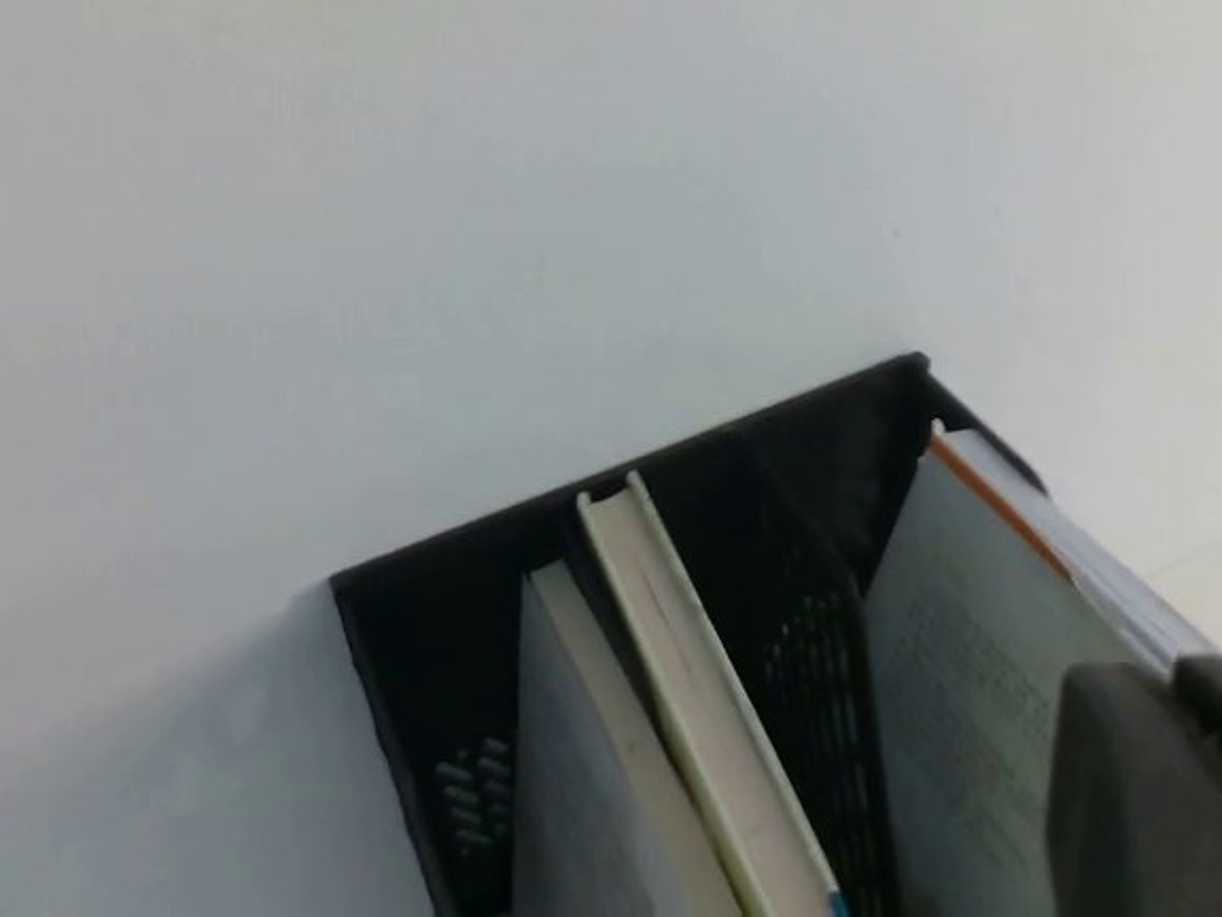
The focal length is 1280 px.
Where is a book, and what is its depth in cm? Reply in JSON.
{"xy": [728, 763], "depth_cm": 38.4}
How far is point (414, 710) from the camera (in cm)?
50.4
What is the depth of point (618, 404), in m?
0.453
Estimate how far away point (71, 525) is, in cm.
38.7
